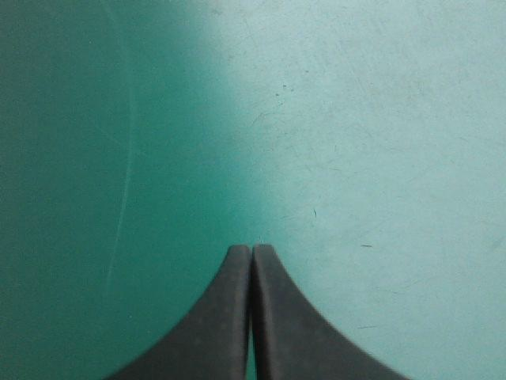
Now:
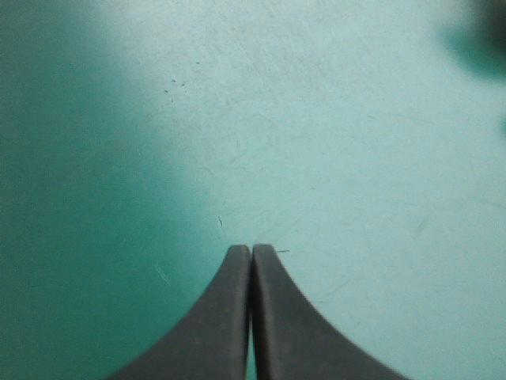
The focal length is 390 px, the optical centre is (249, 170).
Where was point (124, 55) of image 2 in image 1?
[244, 59]
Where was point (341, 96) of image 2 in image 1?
[436, 116]
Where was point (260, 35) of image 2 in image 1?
[366, 50]
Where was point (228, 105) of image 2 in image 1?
[331, 113]
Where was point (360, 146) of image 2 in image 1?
[448, 164]
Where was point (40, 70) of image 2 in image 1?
[175, 65]
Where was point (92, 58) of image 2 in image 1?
[217, 58]
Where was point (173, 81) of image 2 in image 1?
[284, 86]
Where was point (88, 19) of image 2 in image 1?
[216, 23]
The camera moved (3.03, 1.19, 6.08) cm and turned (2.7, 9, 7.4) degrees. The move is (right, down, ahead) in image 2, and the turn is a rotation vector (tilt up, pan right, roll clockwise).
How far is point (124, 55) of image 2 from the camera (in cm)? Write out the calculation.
In image 1: (244, 59)
Lens distortion: small
With the camera's turn undone = (244, 59) rotated by (-2.7, -9, -7.4) degrees = (169, 82)
Disparity in x = 169 − 124 = 45 px
Pixels from centre = 169 − 249 = -80 px
Depth = (focal length × move right − pixels from centre × move ahead) ÷ disparity = (390 × 3.03 − (-80) × 6.08) ÷ 45 = (1181.7 − (-486.4)) ÷ 45 = 1668.1 ÷ 45 = 37.1 cm
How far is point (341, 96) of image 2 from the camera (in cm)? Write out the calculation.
In image 1: (436, 116)
Lens distortion: small
With the camera's turn undone = (436, 116) rotated by (-2.7, -9, -7.4) degrees = (358, 119)
Disparity in y = 119 − 96 = 23 px
Pixels from centre = 119 − 170 = -51 px
Depth = (focal length × move down − pixels from centre × move ahead) ÷ disparity = (390 × 1.19 − (-51) × 6.08) ÷ 23 = (464.1 − (-310.08)) ÷ 23 = 774.18 ÷ 23 = 33.7 cm
